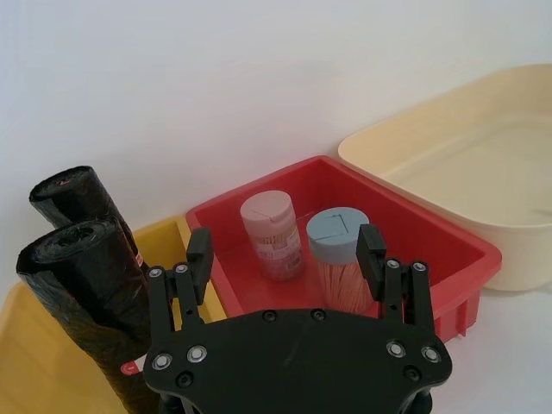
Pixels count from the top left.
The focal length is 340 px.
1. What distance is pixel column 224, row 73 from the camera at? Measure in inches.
13.7
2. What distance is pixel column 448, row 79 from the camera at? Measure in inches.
19.3
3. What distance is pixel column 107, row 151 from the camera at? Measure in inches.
12.5
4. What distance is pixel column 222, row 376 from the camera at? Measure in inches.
4.2
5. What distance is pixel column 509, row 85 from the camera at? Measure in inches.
20.4
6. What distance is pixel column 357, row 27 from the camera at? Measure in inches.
15.8
